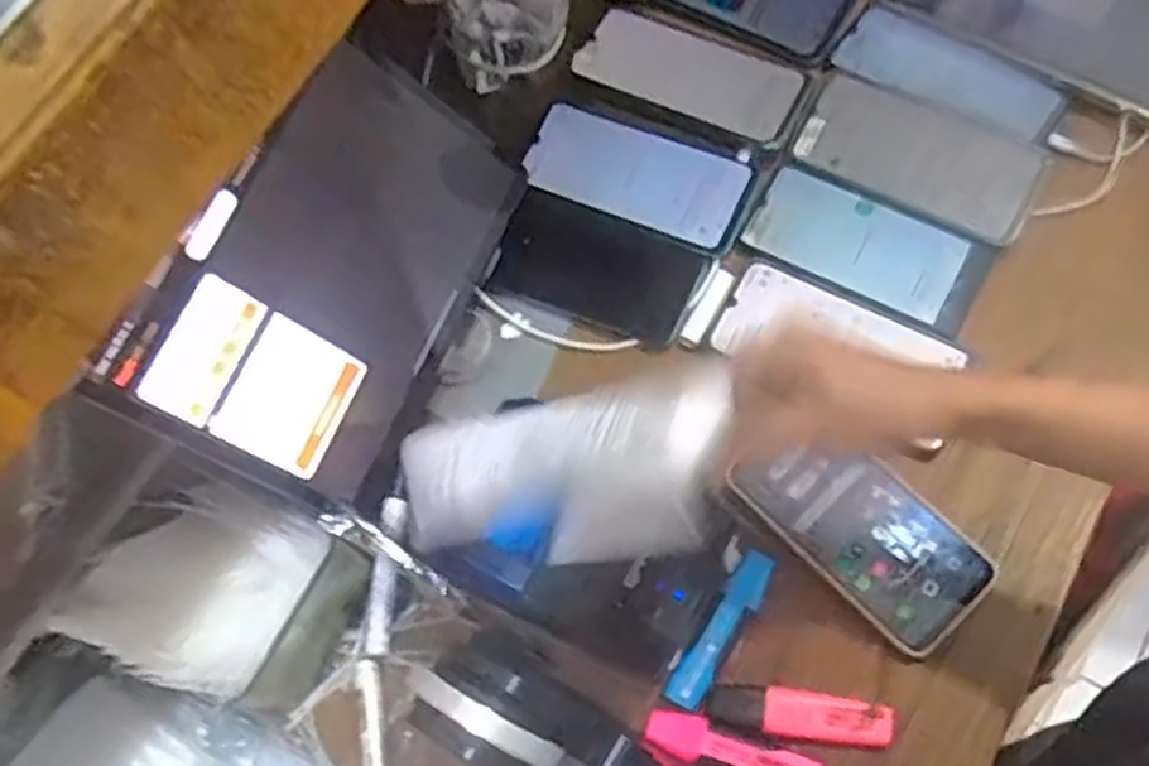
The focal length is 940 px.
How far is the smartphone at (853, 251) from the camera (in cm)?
64.0
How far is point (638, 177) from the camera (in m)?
0.66
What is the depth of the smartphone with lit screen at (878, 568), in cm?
58.3
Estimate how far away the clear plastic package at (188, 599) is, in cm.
54.8
